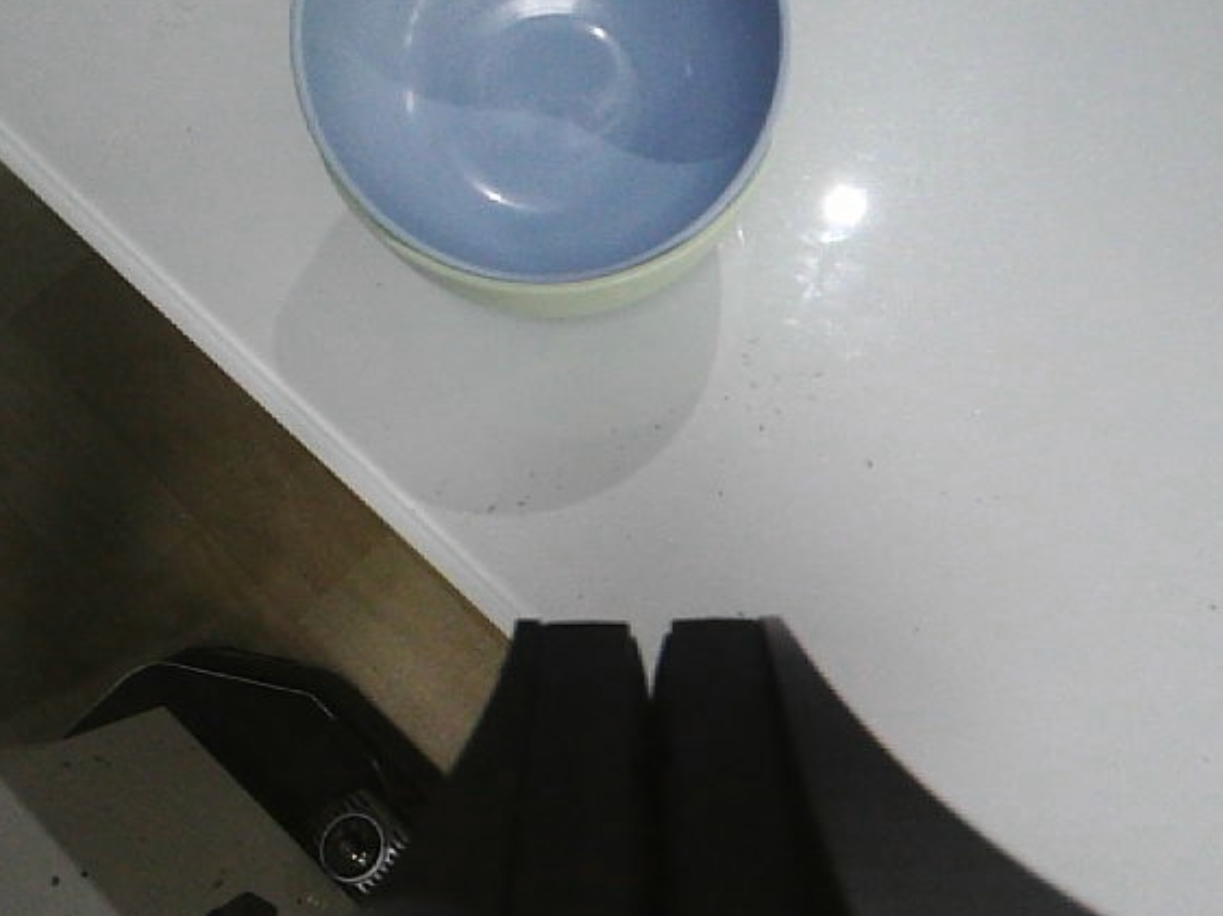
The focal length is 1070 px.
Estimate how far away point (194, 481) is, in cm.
114.7
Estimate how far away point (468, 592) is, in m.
0.320
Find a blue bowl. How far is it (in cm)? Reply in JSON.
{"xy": [538, 96], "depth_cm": 34.9}
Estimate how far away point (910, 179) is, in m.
0.368
